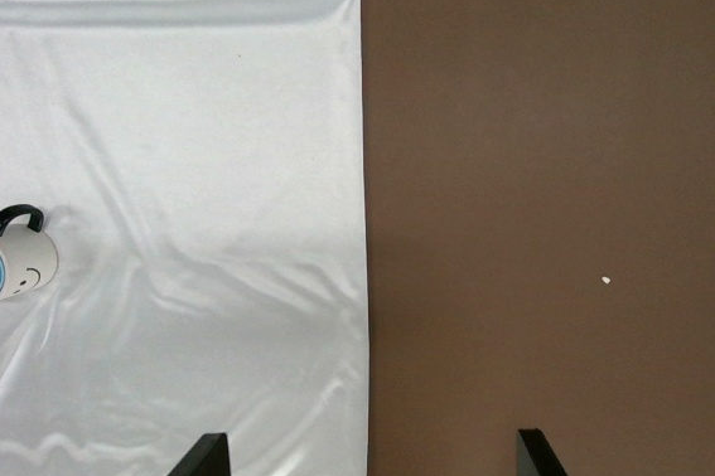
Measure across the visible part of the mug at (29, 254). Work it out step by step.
Physical size ≈ 10.8 cm
Edge pixels: (29, 205), (29, 290)
Apparent size = 290 - 205 = 85 px
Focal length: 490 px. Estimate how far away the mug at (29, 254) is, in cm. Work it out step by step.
Depth = focal length * physical size / apparent size = 490 * 10.8 / 85 = 62.3 cm
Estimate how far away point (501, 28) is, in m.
0.567
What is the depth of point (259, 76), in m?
0.589
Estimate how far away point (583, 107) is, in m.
0.579
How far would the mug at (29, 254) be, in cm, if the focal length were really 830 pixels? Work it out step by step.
Depth = focal length * physical size / apparent size = 830 * 10.8 / 85 = 105.5 cm
